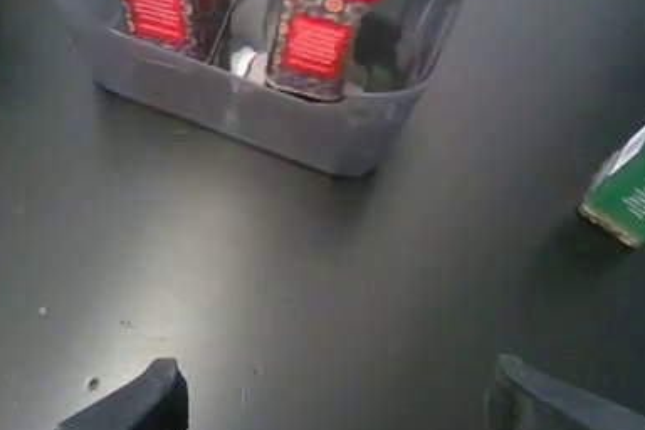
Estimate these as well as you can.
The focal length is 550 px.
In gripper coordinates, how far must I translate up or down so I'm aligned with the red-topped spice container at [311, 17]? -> 3.5 inches up
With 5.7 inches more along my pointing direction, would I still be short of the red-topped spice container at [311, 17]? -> yes
